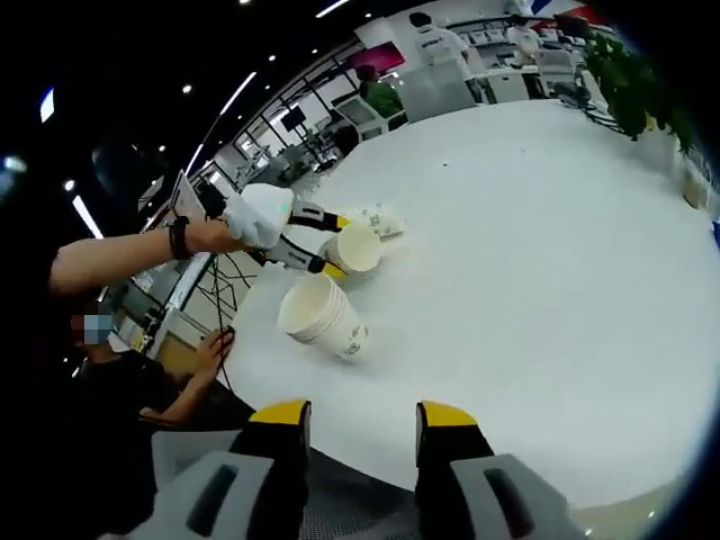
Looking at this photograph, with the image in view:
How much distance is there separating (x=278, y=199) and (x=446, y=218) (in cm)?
26.9

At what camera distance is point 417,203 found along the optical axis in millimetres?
443

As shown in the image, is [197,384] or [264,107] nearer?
[197,384]

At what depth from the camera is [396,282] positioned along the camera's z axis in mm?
342

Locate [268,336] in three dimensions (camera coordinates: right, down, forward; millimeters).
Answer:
(-182, 94, 432)

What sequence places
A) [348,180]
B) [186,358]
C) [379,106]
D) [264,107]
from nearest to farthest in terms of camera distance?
1. [348,180]
2. [186,358]
3. [379,106]
4. [264,107]

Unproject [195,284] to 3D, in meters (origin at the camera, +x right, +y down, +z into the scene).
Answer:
(-0.458, -0.014, 0.536)

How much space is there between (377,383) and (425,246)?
21.6 centimetres

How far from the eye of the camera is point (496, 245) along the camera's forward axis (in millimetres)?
282

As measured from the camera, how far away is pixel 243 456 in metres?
0.051

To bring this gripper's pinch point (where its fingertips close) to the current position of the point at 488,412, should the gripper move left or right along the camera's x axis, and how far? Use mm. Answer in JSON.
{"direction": "right", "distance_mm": 107}

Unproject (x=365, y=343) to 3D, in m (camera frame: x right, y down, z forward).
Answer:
(0.005, 0.065, 0.278)

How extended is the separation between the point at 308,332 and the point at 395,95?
7.538 ft

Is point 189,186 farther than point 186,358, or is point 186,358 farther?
point 186,358

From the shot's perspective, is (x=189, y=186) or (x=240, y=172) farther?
(x=240, y=172)

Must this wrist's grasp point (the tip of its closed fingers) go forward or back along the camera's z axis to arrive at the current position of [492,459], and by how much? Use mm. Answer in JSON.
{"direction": "back", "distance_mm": 79}

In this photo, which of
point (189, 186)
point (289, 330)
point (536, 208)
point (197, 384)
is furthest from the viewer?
point (189, 186)

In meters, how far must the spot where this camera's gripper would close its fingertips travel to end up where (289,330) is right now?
0.135

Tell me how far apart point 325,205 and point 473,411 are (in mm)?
682

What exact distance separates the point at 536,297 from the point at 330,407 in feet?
0.909

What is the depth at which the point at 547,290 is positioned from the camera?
0.675 feet

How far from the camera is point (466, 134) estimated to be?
0.554 m

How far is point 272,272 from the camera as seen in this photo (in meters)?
0.603

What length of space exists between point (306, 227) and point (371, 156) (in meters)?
0.417

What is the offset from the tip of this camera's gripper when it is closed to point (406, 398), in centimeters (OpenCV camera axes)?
(3.7, 6.1, 10.0)

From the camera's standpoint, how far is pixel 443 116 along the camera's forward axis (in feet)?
2.597

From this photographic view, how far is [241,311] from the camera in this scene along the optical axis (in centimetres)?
57.7
